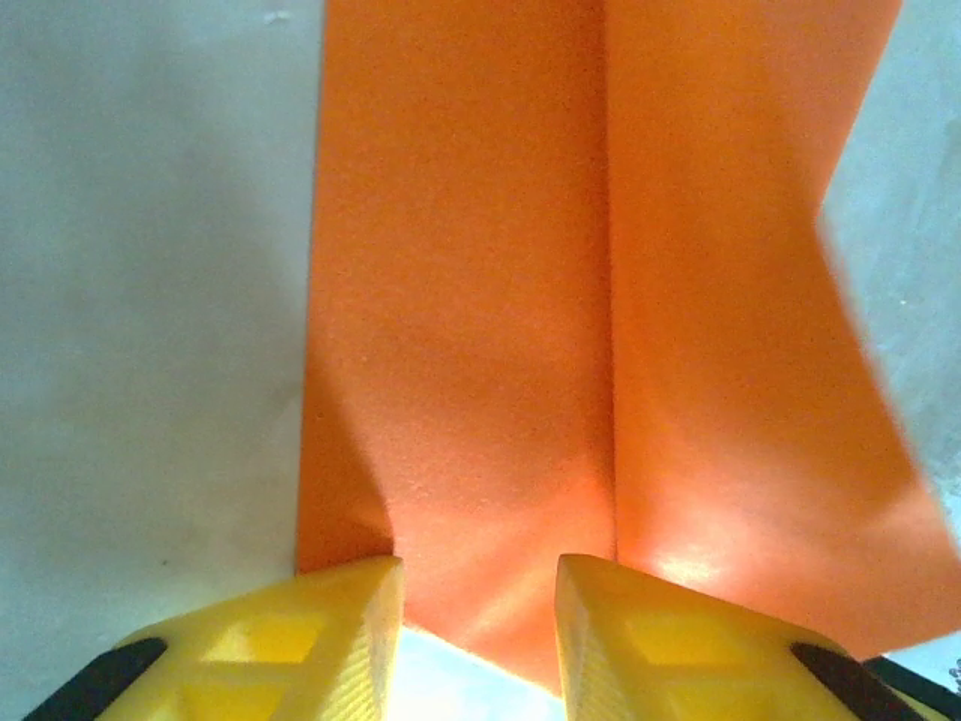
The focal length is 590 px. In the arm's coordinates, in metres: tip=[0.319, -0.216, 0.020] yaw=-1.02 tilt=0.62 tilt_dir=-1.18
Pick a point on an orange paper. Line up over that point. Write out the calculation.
Orange paper: pixel (518, 150)
Going straight down, the gripper lands at: (457, 559)
Gap right in the image ≈ 0.010 m
Gap up in the image ≈ 0.063 m
Image right, in the arm's axes = (cos(yaw), sin(yaw)) = (cos(-1.02), sin(-1.02)) = (0.523, -0.852)
Image up, in the arm's axes = (-sin(yaw), cos(yaw)) = (0.852, 0.523)
Move = gap right * image right + gap up * image up = 0.010 * (0.523, -0.852) + 0.063 * (0.852, 0.523) = (0.059, 0.024) m
Target = tip + move = (0.319, -0.216) + (0.059, 0.024) = (0.378, -0.192) m
Distance to move = sqrt(0.059^2 + 0.024^2) = 0.064 m
Already lined up (within 0.02 m)? 0.064 >= 0.02, so no
